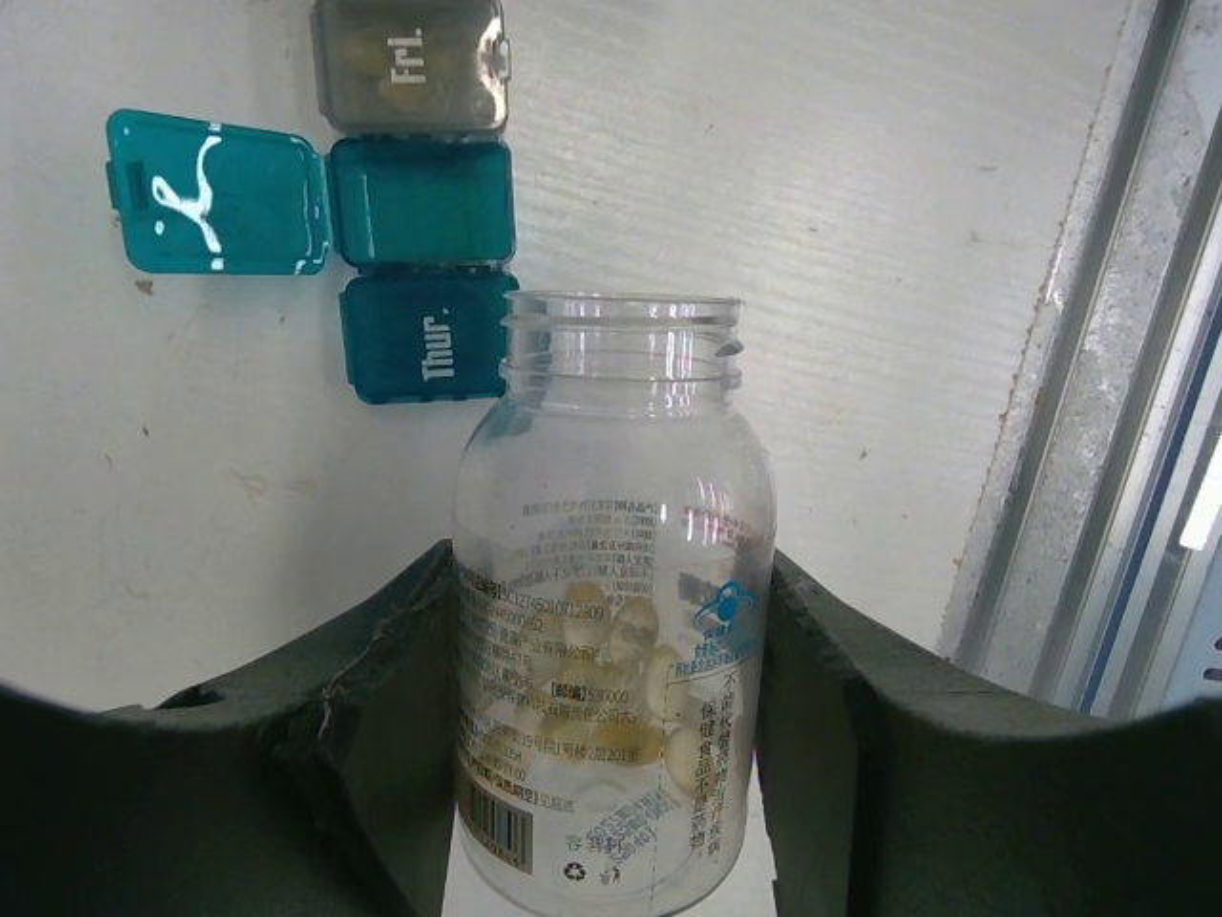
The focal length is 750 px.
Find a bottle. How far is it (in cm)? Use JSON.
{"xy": [617, 501], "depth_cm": 9.8}
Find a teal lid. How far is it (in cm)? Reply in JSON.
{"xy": [214, 199], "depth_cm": 14.2}
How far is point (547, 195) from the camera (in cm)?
18.6
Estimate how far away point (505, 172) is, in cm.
16.4
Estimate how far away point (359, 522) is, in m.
0.196
